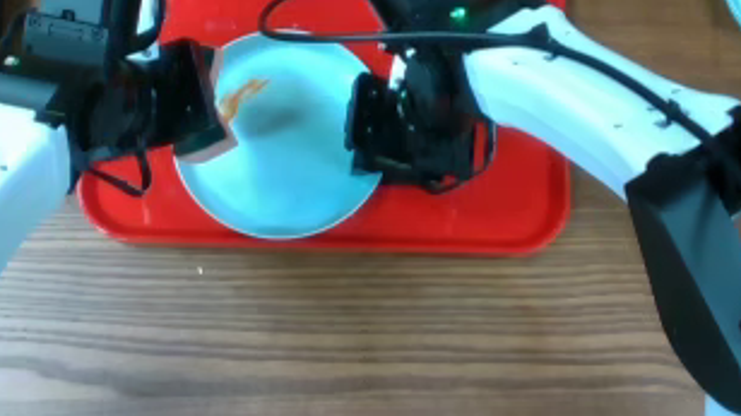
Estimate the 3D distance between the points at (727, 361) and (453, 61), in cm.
24.8
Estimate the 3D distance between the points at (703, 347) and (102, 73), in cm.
34.4
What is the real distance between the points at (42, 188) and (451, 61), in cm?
25.3
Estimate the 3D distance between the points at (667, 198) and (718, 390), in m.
0.107
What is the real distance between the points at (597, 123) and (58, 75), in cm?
28.1
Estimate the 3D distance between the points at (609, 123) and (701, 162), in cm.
5.2
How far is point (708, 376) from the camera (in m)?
0.517
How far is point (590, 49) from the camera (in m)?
0.596
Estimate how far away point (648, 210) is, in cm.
47.8
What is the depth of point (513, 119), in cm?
63.9
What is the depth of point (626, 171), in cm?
52.6
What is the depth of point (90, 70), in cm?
59.0
